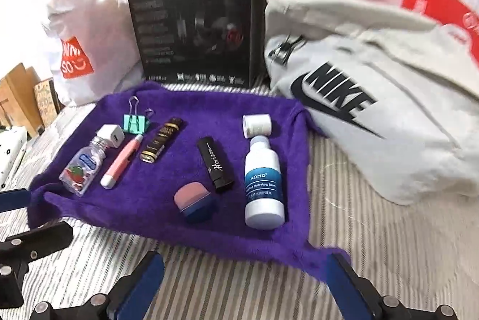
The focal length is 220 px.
Query: Determine if the pink-and-blue eraser sits right or left of the pink pen-shaped tube in the picture.
(A) right
(B) left
Result: A
Query: Across the image, toward the pink pen-shaped tube, which way does the black Horizon case at [215, 164] need to go? Left or right?
(A) left
(B) right
Result: A
Query: From the viewpoint of the camera, is the pink pen-shaped tube to the right or left of the white-and-blue ADMD bottle?
(A) right
(B) left
Result: B
Query: Which direction, right or left, gets the white-and-blue ADMD bottle over to the purple towel at [153, 201]?
(A) right
(B) left
Result: B
Query: With the gripper fingers opening to 2.1cm, is the white-and-blue ADMD bottle too wide to fit between them?
(A) Yes
(B) No
Result: A
